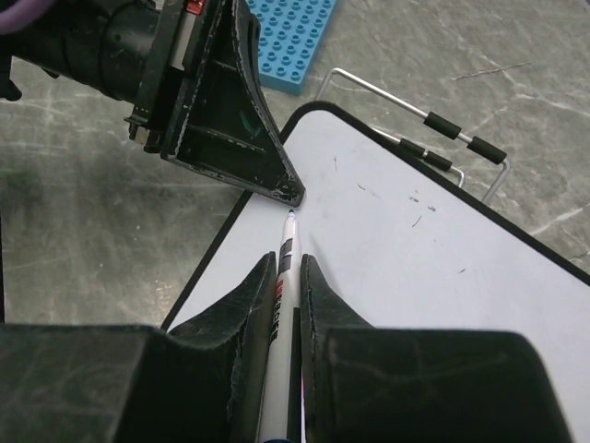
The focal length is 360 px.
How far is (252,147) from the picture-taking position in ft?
0.710

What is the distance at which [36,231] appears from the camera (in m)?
0.325

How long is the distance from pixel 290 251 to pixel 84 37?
171 millimetres

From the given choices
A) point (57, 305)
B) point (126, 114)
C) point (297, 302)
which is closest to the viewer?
point (297, 302)

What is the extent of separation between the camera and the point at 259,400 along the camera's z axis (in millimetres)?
91

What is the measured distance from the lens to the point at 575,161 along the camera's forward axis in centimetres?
37.9

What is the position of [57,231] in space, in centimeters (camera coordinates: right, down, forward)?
(-22.2, 1.0, 32.6)

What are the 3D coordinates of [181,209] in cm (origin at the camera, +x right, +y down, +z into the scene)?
(-11.3, -0.9, 33.9)

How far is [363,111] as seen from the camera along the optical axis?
38.8cm

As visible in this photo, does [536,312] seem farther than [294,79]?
No

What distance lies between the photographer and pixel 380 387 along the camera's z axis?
3.1 centimetres

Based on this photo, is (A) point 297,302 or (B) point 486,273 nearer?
(A) point 297,302

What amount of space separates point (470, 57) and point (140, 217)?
40.5 cm

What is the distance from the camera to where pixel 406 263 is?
0.224m

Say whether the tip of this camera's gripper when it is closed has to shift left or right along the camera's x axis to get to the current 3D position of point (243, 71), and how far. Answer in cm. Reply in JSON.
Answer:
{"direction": "left", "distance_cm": 2.7}

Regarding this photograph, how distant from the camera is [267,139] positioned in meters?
0.217

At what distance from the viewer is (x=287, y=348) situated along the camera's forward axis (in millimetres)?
103

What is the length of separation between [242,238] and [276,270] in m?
0.103

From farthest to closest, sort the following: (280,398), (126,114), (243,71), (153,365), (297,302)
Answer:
(126,114) → (243,71) → (297,302) → (280,398) → (153,365)

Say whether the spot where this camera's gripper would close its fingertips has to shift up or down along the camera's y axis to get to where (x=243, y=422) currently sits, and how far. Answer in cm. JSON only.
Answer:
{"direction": "down", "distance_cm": 2.3}

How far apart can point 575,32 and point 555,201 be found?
0.245 m

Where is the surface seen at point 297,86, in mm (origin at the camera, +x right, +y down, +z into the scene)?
(-5, -138, 376)

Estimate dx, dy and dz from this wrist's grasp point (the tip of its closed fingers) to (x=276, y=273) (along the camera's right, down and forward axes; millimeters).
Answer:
(-4, 2, -12)

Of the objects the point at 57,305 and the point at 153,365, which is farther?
the point at 57,305

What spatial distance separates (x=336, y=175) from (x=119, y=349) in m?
0.200

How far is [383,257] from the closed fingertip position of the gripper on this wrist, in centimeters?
9.5

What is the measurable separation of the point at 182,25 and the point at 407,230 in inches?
6.73
